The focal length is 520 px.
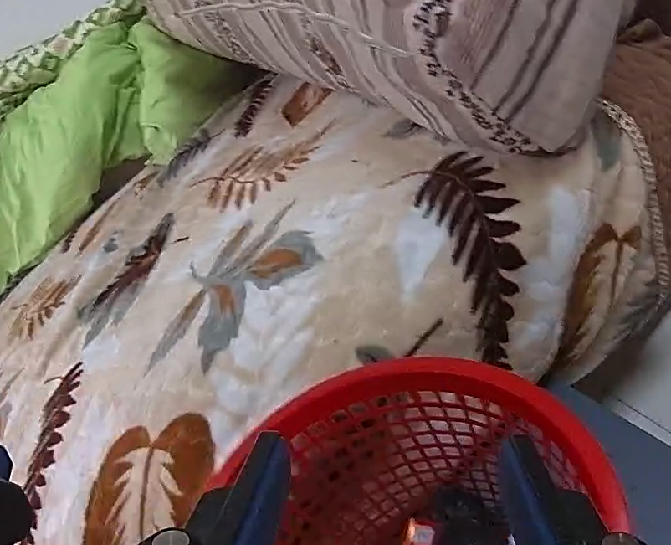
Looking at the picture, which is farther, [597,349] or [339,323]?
[597,349]

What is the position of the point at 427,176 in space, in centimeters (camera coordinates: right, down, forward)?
(6.8, -7.3, 37.7)

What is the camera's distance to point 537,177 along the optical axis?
1.096 ft

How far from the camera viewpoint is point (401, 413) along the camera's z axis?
26.4 centimetres

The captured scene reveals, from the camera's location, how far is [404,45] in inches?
11.85

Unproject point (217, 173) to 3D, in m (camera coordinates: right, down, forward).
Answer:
(-0.142, -0.119, 0.600)

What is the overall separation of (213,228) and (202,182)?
0.425ft

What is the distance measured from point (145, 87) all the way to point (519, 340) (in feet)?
2.23

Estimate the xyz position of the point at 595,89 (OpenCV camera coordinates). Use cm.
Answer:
(16.7, -12.4, 29.2)

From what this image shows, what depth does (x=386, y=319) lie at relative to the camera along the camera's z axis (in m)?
0.31

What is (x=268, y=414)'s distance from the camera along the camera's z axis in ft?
0.96

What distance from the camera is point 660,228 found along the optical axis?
1.219ft

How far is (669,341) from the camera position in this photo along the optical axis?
0.61 meters

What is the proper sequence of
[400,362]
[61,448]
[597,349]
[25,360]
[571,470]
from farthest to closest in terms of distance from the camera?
1. [25,360]
2. [597,349]
3. [61,448]
4. [400,362]
5. [571,470]

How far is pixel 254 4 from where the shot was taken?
52.2 cm

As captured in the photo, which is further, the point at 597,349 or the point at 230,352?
the point at 597,349

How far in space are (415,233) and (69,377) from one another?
339 mm

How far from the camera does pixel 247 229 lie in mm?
456

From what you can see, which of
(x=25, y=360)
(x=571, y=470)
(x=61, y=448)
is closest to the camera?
(x=571, y=470)

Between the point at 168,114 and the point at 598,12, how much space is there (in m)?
0.62

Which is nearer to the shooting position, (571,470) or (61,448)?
(571,470)

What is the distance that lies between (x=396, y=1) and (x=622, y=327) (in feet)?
1.10

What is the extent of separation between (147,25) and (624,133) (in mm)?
779
